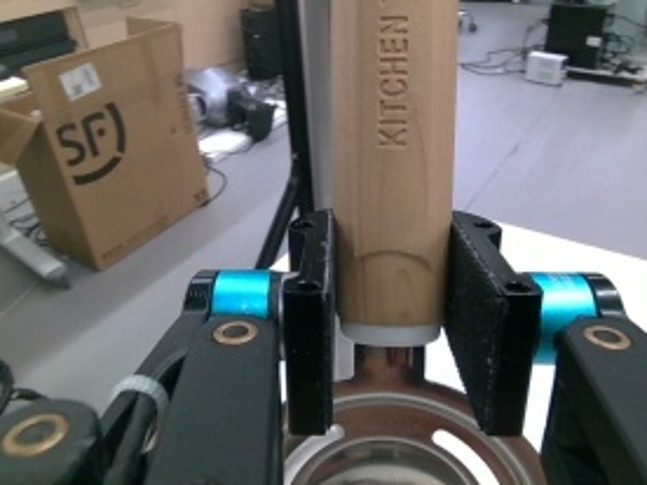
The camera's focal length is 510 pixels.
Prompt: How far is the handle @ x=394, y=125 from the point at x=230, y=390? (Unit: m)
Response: It comes to 0.055 metres.

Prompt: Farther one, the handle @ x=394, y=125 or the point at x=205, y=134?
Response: The point at x=205, y=134, I'd say.

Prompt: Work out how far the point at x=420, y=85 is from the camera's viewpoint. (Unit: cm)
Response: It's about 9.0 centimetres away.

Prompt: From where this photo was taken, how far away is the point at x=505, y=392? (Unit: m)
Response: Roughly 0.077 metres.

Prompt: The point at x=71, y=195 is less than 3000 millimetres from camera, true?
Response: Yes.

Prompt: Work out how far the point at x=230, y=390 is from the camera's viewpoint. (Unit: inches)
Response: Roughly 2.4 inches.

